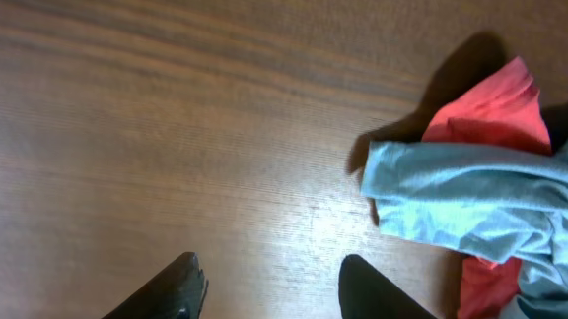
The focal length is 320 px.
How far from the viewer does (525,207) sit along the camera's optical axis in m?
0.19

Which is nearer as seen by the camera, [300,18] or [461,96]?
[300,18]

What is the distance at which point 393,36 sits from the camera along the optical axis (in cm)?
18.4

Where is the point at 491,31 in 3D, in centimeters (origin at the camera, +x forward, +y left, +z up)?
(19.4, -12.4, 7.6)

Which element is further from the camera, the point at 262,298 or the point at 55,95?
the point at 262,298

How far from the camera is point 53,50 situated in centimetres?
15.5

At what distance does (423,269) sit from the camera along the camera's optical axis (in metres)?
0.26

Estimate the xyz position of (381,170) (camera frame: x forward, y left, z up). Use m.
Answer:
(0.200, -0.059, -0.007)

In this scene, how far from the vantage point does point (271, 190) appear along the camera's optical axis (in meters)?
0.21

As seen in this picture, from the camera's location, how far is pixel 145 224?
0.20 meters

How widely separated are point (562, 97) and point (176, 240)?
275 millimetres

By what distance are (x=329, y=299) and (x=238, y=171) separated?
0.439 ft

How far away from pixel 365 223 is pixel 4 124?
0.23 m

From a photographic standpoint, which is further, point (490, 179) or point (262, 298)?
point (262, 298)

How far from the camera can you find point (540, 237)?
0.657ft

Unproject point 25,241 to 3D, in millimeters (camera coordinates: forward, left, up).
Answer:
(191, 161, -51)

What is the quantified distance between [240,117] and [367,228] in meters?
0.12

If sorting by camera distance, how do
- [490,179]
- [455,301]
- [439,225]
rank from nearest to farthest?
[490,179] → [439,225] → [455,301]

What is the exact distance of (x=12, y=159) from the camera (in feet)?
0.56

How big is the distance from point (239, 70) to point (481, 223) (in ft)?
0.57

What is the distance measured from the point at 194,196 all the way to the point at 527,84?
203 millimetres

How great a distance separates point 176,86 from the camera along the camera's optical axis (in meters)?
0.17

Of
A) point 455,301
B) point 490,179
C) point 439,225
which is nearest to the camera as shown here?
point 490,179
